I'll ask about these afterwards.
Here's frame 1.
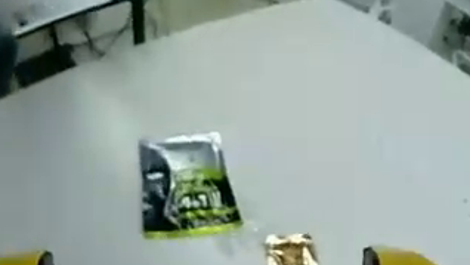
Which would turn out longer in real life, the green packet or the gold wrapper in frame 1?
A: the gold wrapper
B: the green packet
B

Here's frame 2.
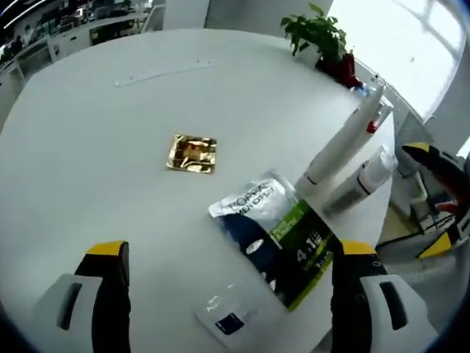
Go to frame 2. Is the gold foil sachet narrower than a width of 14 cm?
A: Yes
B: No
A

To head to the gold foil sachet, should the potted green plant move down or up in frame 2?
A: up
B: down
B

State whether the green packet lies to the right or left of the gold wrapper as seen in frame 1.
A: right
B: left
B

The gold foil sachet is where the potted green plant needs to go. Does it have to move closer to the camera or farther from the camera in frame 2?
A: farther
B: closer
B

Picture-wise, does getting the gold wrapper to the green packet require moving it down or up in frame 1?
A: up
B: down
A

